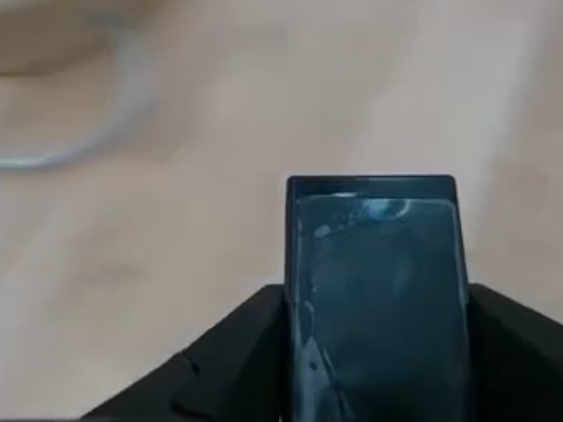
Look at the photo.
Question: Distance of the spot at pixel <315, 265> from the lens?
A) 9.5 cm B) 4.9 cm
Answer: A) 9.5 cm

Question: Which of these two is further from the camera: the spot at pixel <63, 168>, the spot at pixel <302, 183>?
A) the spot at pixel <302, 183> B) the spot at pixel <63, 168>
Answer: B) the spot at pixel <63, 168>

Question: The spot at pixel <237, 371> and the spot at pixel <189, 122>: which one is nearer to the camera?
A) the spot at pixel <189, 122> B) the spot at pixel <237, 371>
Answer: B) the spot at pixel <237, 371>

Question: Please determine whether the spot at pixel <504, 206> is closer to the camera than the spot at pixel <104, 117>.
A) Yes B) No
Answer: A) Yes

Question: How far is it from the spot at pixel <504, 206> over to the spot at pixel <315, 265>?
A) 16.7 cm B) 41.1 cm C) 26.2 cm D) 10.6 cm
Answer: D) 10.6 cm

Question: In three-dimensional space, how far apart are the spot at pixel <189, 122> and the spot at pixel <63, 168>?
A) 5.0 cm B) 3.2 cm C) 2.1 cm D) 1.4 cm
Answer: A) 5.0 cm

